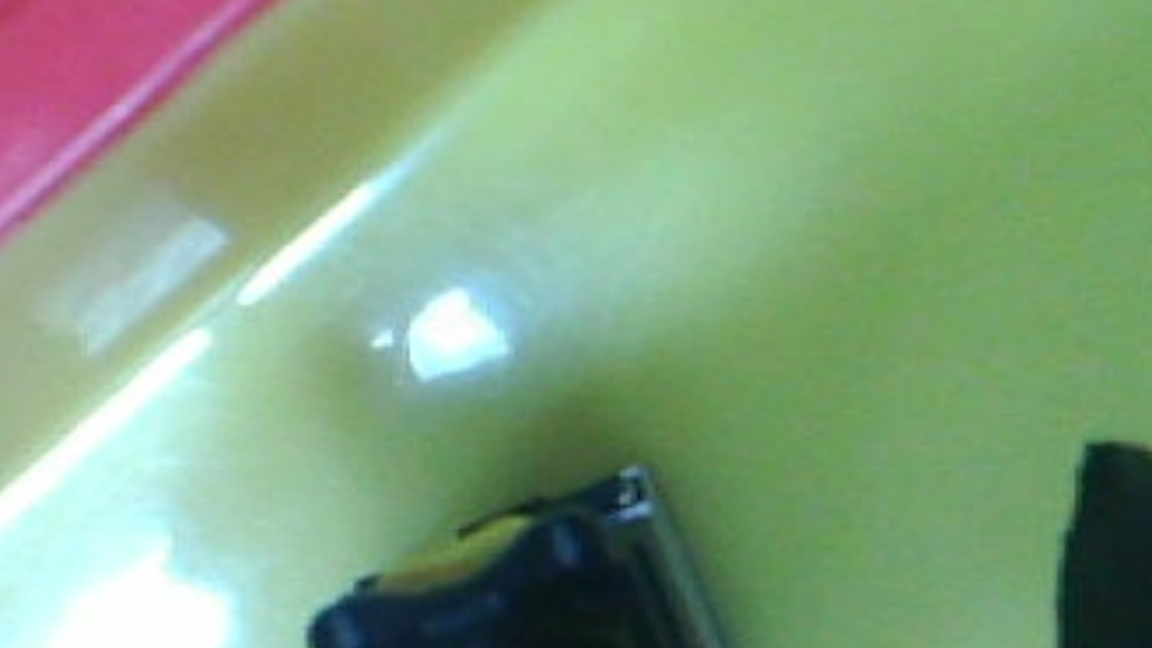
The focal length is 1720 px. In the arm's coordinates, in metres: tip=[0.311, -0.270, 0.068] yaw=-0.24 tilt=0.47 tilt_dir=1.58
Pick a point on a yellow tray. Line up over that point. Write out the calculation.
Yellow tray: at (1031, 12)
Spot straight below the gripper: (530, 594)
Offset right in the picture ≈ 0.043 m
Offset up in the picture ≈ 0.046 m
Picture right, in the arm's axes = (cos(yaw), sin(yaw)) = (cos(-0.24), sin(-0.24)) = (0.971, -0.238)
Picture up, in the arm's axes = (-sin(yaw), cos(yaw)) = (0.238, 0.971)
Move = offset right × picture right + offset up × picture up = 0.043 × (0.971, -0.238) + 0.046 × (0.238, 0.971) = (0.053, 0.034) m
Goal = tip + move = (0.311, -0.270) + (0.053, 0.034) = (0.364, -0.236) m
Distance to move = √(0.053² + 0.034²) = 0.063 m
Lined up already (within 0.02 m)? 0.063 ≥ 0.02, so no
